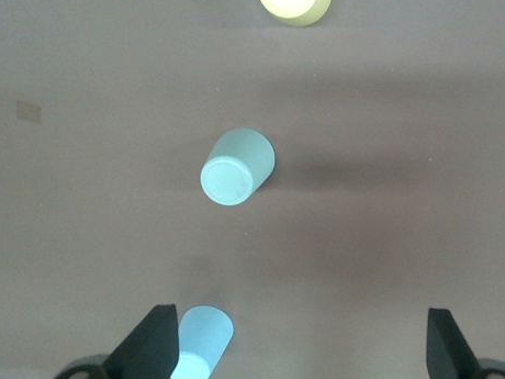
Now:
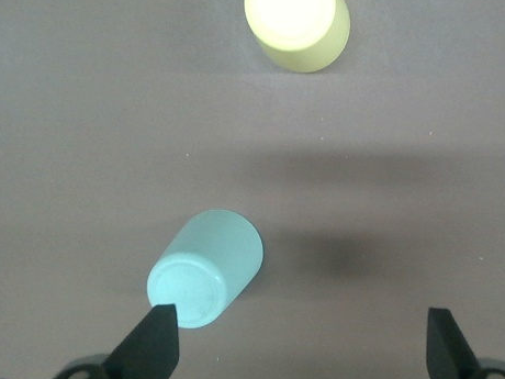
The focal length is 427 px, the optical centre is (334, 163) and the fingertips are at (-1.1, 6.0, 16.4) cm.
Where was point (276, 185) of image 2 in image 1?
[283, 109]
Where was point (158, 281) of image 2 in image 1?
[207, 175]
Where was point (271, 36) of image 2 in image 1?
[276, 8]
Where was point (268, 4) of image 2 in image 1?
out of view
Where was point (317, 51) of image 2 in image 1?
[309, 14]
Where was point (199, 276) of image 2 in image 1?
[235, 171]
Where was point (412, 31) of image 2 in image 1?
out of view
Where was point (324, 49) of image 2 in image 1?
[313, 12]
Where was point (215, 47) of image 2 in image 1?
[233, 9]
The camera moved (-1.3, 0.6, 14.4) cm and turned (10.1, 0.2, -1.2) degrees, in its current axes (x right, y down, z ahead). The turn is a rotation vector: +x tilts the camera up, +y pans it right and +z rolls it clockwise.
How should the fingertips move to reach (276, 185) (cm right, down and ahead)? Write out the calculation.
Same point in image 1: (283, 109)
Lens distortion: small
Corrected for the turn = (283, 109) rotated by (-10.1, -0.2, 1.2) degrees = (282, 183)
Shift in x = 282 - 276 = 6 px, too small to triangulate
Depth by eye ≈ 36.1 cm
Right of the camera = (x - centre x) × depth / focal length = (276 - 334) × 36.1 / 427 = -4.9 cm
Down from the camera = (y - centre y) × depth / focal length = (185 - 163) × 36.1 / 427 = 1.9 cm
From the fingertips = (right, down, depth) - fingertips = (-4.9, 1.9, 36.1) - (-1.1, 6.0, 16.4) = (-3.8, -4.1, 19.7) cm
Between the fingers? no
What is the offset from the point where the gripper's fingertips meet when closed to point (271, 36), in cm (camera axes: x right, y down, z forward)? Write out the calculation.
Same point in image 1: (276, 8)
Lens distortion: small
Corrected for the turn = (276, 8) rotated by (-10.1, -0.2, 1.2) degrees = (280, 88)
Shift in y = 88 - 36 = 52 px
Pixels from centre = 88 - 163 = -75 px
Depth = (focal length × move down - pixels from centre × move ahead) / shift = (427 × 0.6 - (-75) × 14.4) / 52 = (256.2 - (-1080)) / 52 = 1336.2 / 52 = 25.7 cm
Right of the camera = (x - centre x) × depth / focal length = (271 - 334) × 25.7 / 427 = -3.8 cm
Down from the camera = (y - centre y) × depth / focal length = (36 - 163) × 25.7 / 427 = -7.6 cm
From the fingertips = (right, down, depth) - fingertips = (-3.8, -7.6, 25.7) - (-1.1, 6.0, 16.4) = (-2.7, -13.6, 9.3) cm
Between the fingers? no
